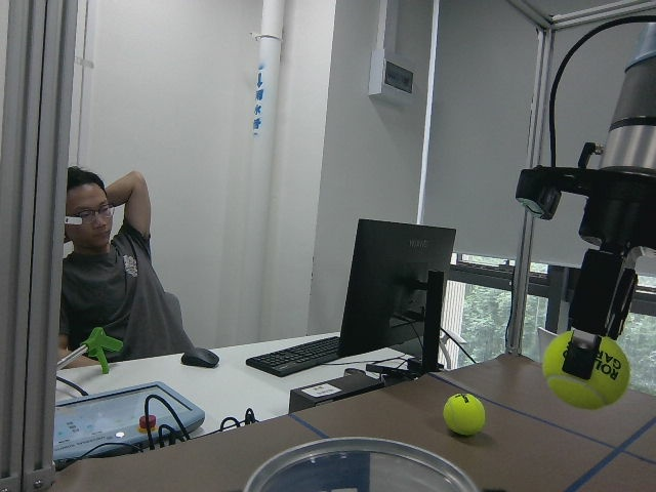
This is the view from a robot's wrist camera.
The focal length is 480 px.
What is the distance between the camera and the seated person at pixel column 108, row 278?
Options: 2.9m | 1.5m
Answer: 1.5m
Find the distance between the spot at column 614, row 277 and the seated person at pixel column 108, row 278.
Options: 3.0m | 0.8m | 1.5m | 0.4m
Answer: 1.5m
Nearer to camera: the spot at column 614, row 277, or the spot at column 382, row 66?
Options: the spot at column 614, row 277 | the spot at column 382, row 66
Answer: the spot at column 614, row 277
Work out whether the spot at column 302, row 178 or the spot at column 139, row 399 is the more distant one.
Options: the spot at column 139, row 399 | the spot at column 302, row 178
Answer: the spot at column 302, row 178
How far away does the spot at column 217, row 212 sit from the point where this was shot?
Options: 6.1m | 13.1m | 2.8m
Answer: 2.8m
At what distance from the camera does the spot at column 320, row 107 appear?
Options: 4.8m | 2.5m
Answer: 2.5m
what's the real distance the spot at column 320, row 107 to the spot at column 375, row 163
Options: 1.7m | 3.3m | 0.5m | 0.9m
Answer: 0.5m
Tell me the distance from the viewpoint to the spot at column 375, row 163.
Options: 1.5m | 2.7m
Answer: 2.7m
